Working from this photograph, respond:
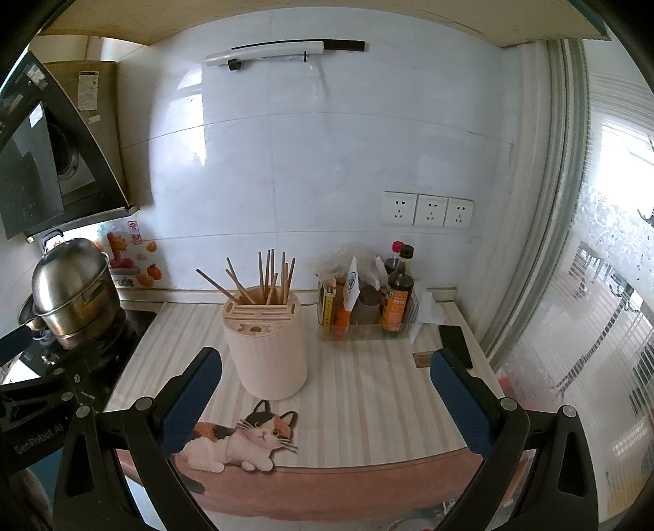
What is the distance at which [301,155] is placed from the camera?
1.710 ft

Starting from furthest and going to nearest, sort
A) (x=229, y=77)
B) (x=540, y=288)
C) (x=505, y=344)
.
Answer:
(x=505, y=344) > (x=540, y=288) > (x=229, y=77)

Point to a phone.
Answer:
[456, 345]

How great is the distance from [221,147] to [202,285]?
1.358 ft

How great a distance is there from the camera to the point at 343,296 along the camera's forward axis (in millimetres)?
584

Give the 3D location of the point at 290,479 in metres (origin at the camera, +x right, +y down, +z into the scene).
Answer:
(-0.059, 0.351, 0.331)

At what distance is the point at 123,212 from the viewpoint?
0.474 m

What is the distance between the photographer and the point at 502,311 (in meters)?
0.584

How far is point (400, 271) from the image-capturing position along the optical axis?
553mm

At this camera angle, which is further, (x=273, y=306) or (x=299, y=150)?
(x=299, y=150)

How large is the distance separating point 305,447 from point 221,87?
761mm

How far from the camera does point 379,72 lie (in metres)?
0.401

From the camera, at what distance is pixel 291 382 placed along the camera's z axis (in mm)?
460

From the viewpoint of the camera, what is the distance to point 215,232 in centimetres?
61.7

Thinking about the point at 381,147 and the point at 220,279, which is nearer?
the point at 381,147

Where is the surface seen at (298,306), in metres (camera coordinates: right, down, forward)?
(-0.046, 0.050, 0.433)

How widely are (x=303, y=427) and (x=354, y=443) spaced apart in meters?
0.102

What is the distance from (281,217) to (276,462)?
54.1 centimetres
